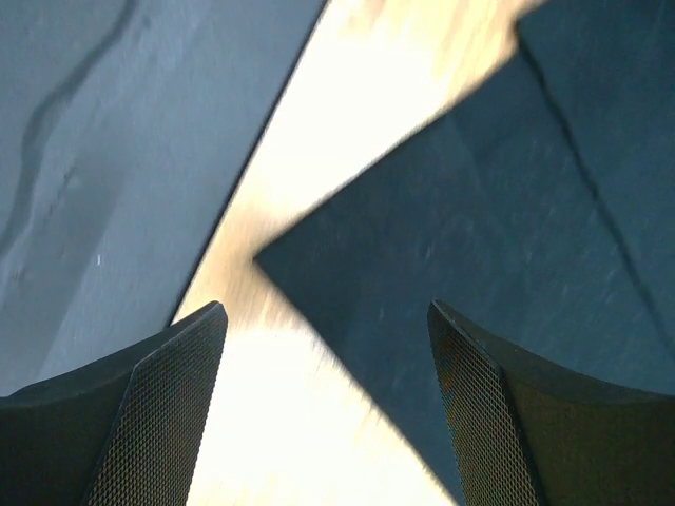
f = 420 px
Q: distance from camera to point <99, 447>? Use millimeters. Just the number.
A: 74
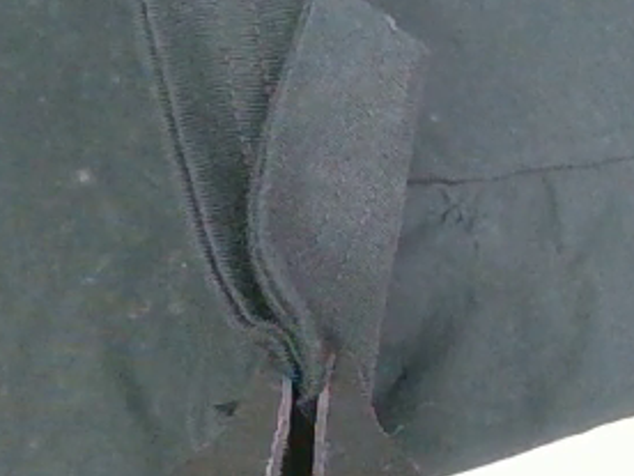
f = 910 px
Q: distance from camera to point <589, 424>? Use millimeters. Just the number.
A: 223
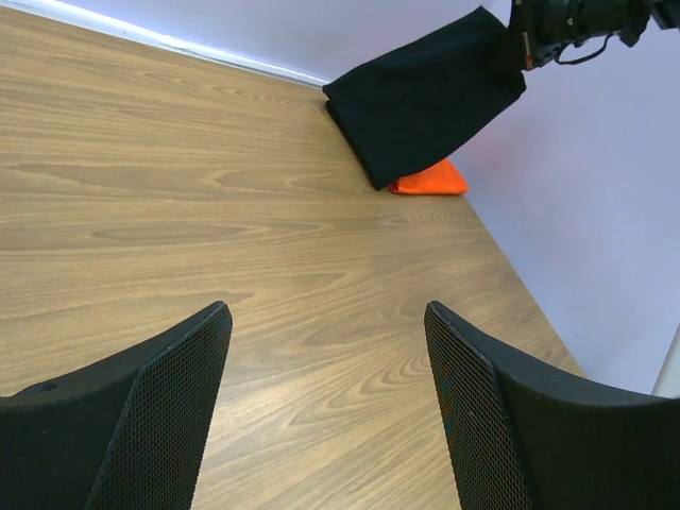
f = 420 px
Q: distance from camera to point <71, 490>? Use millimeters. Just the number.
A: 67
